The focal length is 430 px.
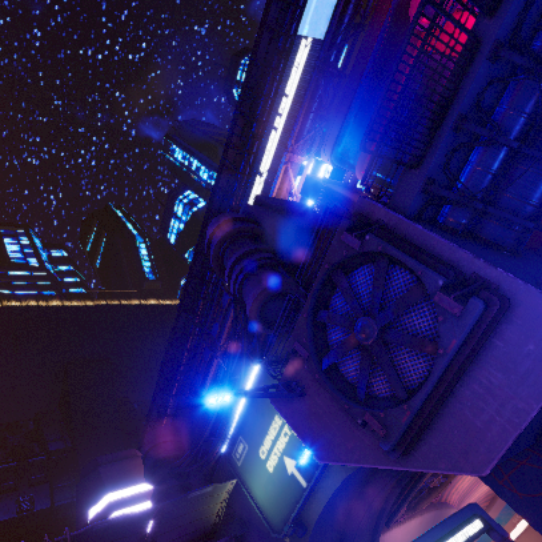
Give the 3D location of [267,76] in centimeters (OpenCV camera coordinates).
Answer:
(-47, -1966, 4556)

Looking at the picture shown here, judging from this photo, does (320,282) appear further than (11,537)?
No

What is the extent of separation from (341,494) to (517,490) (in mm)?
8419

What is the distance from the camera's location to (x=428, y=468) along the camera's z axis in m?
9.72

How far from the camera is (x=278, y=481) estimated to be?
2010 cm

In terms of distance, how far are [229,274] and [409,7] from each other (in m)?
28.7

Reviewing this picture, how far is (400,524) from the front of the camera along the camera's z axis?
970 inches

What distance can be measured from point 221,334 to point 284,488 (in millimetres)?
31413

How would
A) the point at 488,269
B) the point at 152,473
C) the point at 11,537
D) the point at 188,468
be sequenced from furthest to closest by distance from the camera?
the point at 11,537 → the point at 152,473 → the point at 188,468 → the point at 488,269

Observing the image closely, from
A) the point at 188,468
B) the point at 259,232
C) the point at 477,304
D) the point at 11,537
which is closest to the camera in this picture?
the point at 477,304

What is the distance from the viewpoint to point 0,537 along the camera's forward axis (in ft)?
214

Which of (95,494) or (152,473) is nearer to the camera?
(152,473)

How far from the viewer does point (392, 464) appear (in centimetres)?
1045

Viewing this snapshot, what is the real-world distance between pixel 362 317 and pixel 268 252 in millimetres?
10593

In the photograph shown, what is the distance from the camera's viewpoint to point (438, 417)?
9.61m

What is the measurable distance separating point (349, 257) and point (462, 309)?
3253mm

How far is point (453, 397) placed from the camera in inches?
369

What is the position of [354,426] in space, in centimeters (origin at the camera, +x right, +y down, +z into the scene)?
(229, 430, 1138)

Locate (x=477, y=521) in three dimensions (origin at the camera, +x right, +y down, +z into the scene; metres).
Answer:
(4.96, 6.05, 9.86)

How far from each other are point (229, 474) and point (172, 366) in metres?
35.8

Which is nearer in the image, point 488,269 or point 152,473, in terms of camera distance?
point 488,269

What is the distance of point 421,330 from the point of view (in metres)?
9.54

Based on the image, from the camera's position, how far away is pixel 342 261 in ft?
36.1
